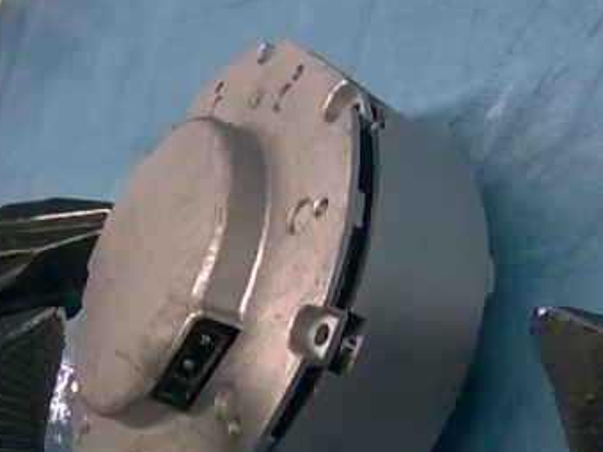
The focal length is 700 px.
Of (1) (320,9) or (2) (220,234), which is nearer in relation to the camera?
(2) (220,234)

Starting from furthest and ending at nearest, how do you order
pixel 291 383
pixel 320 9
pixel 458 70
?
pixel 320 9, pixel 458 70, pixel 291 383

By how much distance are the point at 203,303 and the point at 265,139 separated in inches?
1.19

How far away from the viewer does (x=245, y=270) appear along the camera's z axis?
110 millimetres

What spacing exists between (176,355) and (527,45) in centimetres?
8.8

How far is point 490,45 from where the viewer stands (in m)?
0.15

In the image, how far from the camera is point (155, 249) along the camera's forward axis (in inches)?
4.86

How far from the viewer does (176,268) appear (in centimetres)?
11.5

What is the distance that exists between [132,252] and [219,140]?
0.03 metres

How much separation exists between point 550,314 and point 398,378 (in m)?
0.02

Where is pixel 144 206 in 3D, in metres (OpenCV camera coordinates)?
(-0.030, -0.004, 0.132)

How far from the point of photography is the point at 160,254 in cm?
12.1

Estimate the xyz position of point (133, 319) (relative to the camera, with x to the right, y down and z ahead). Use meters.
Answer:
(-0.029, 0.016, 0.120)

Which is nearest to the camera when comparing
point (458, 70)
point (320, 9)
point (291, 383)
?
point (291, 383)

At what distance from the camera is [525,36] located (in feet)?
0.46

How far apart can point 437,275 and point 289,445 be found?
0.03 meters

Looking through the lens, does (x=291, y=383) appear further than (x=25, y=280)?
No

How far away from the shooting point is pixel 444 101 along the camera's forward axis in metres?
0.15

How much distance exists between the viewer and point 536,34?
0.14m

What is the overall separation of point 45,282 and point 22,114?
1.091 feet

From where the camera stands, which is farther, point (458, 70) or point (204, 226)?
point (458, 70)

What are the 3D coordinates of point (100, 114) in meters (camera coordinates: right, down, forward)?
(-0.094, -0.052, 0.322)

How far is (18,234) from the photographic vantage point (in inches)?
6.06
